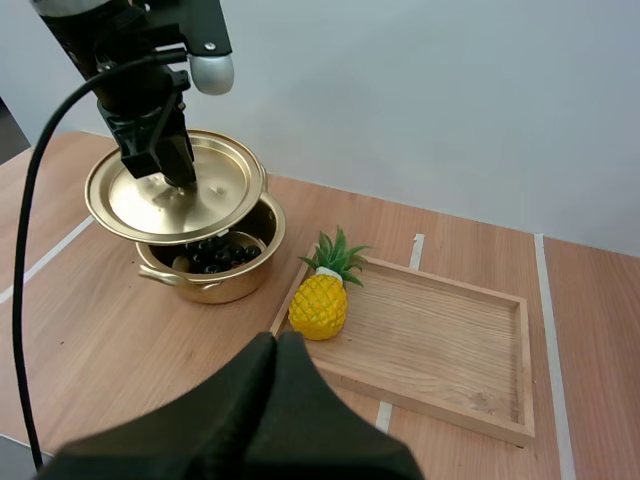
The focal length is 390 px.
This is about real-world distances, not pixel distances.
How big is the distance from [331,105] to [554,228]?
35.4cm

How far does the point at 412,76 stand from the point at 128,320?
1.416 feet

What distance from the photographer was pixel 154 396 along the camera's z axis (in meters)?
0.37

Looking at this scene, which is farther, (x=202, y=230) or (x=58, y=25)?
(x=202, y=230)

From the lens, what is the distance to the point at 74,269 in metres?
0.48

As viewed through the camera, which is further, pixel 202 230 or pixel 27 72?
pixel 27 72

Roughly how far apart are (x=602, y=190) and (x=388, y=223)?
0.27 m

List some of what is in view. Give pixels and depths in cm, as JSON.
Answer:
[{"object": "pineapple", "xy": [318, 305], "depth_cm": 37.5}, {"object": "tray", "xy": [430, 341], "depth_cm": 41.5}]

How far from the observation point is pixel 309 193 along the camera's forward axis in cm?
60.0

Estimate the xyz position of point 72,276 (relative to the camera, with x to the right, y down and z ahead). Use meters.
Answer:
(-0.308, 0.040, 0.469)

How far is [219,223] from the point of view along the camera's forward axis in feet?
1.20

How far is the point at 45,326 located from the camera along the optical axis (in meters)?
0.42

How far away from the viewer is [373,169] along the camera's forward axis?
1.859ft

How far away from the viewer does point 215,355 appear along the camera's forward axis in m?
0.40

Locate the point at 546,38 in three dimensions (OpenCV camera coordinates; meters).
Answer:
(0.227, -0.210, 0.393)

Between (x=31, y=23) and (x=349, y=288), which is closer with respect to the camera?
(x=349, y=288)

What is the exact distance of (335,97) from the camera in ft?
1.67

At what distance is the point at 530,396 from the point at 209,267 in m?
0.35
